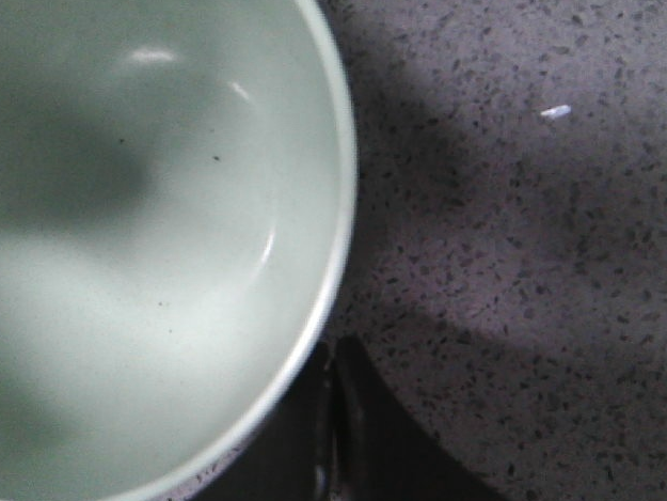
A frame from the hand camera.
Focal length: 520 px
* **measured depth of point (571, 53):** 140 mm
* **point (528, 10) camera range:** 143 mm
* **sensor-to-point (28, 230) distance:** 158 mm
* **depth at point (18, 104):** 150 mm
